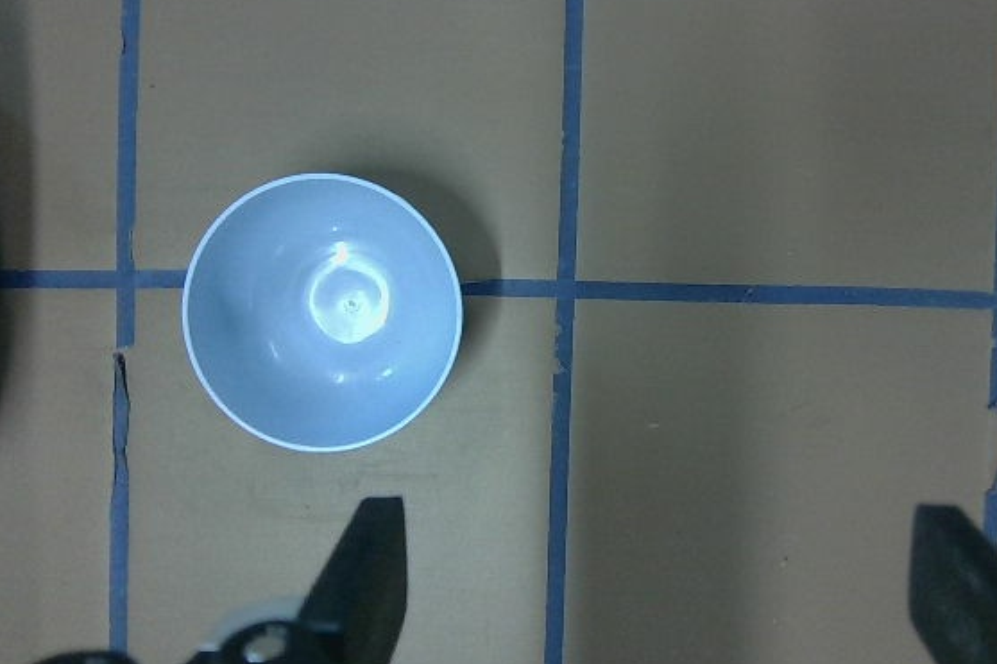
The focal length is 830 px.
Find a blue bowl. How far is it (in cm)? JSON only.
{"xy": [321, 312], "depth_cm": 45.3}
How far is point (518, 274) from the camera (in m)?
0.460
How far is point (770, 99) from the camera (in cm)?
45.6
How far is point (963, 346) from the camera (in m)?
0.459
